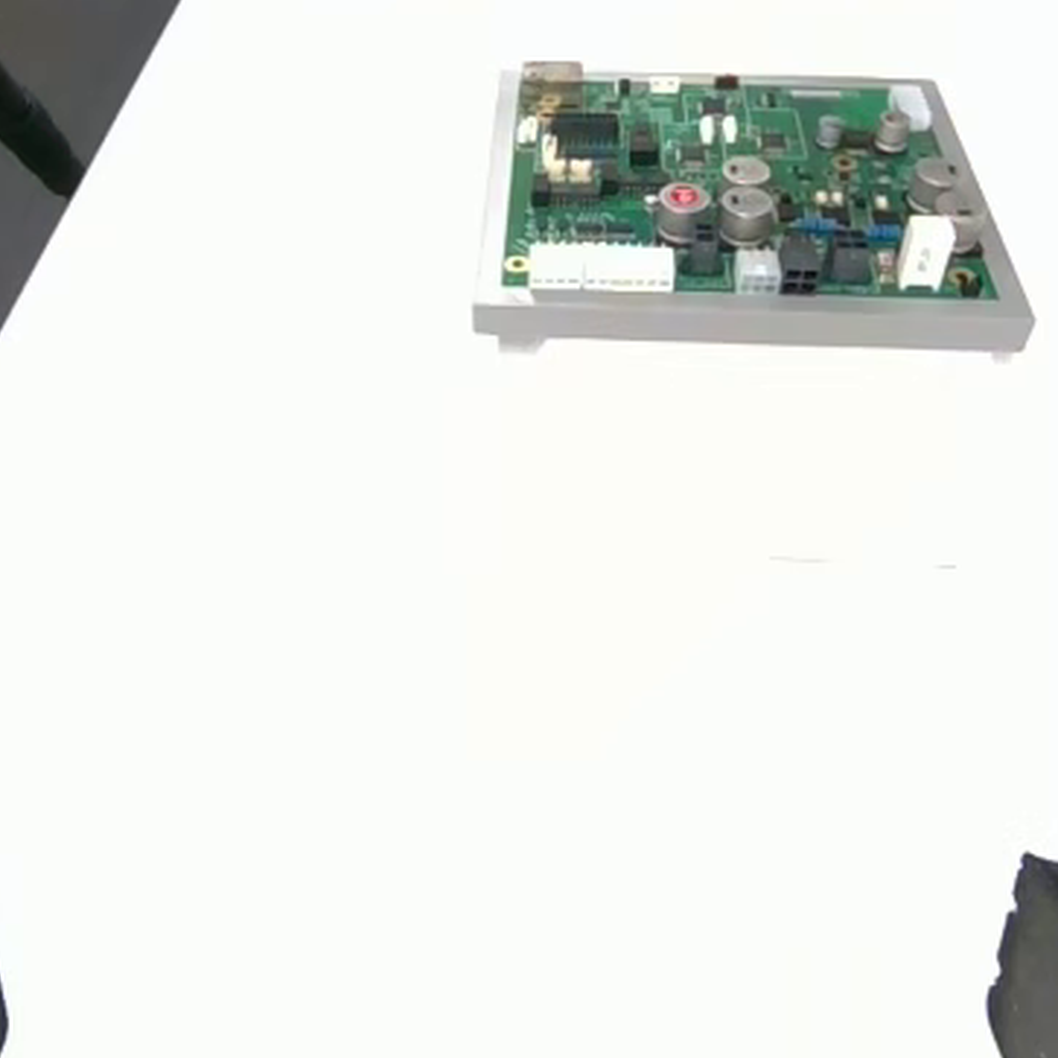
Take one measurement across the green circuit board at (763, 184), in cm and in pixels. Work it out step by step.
True size ≈ 15.5 cm
Endpoints: (512, 176), (908, 190)
Apparent size = √((908 − 512)² + (190 − 176)²) = 396 px
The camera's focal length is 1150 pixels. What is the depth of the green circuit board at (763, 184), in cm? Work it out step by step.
Distance from the camera = focal length × true size ÷ apparent size = 1150 × 15.5 ÷ 396 = 45.0 cm
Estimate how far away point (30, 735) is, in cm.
44.9
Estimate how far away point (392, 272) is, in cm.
65.1
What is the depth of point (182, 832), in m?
0.423
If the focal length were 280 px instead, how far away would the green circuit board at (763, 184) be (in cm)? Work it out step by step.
Distance from the camera = focal length × true size ÷ apparent size = 280 × 15.5 ÷ 396 = 11.0 cm
